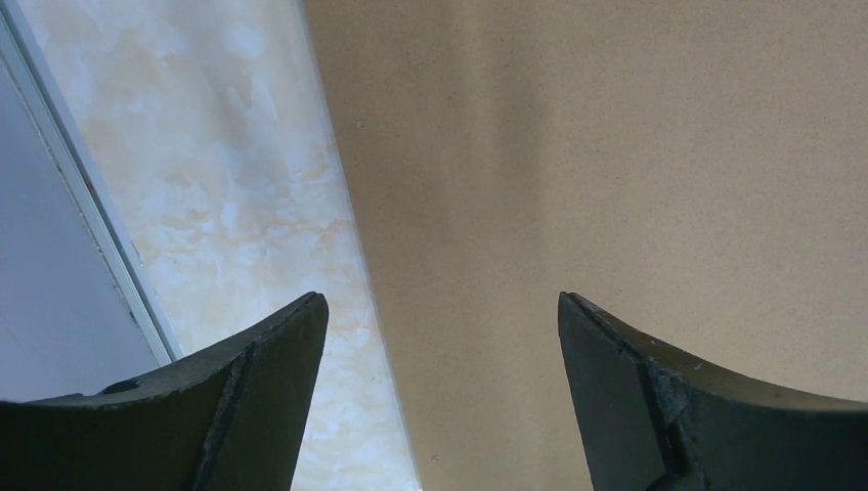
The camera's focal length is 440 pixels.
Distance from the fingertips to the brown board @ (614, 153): 4.4 inches.
